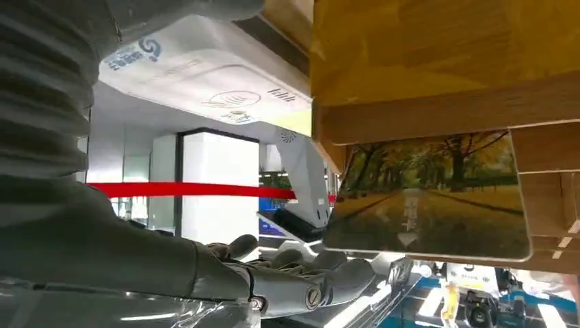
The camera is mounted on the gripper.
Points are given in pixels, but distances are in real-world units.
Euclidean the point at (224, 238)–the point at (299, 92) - 378.3 centimeters
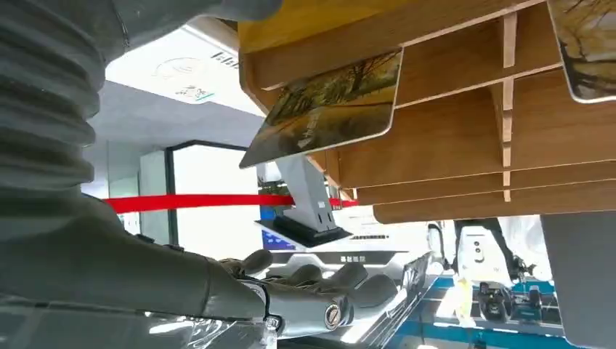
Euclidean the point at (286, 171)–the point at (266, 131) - 142.2 centimeters
